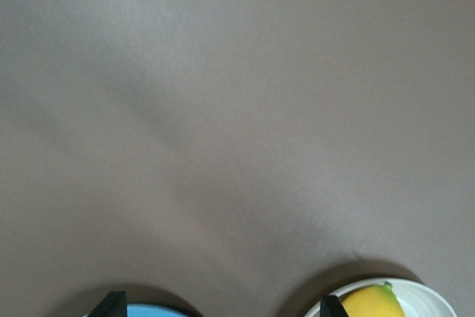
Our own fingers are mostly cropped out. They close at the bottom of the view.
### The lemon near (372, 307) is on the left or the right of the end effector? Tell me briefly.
Right, judging by the image.

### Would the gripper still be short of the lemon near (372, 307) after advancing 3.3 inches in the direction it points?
Yes

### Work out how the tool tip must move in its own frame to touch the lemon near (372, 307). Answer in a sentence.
Shift 5.0 inches to the right, 2.3 inches down and 5.0 inches forward.

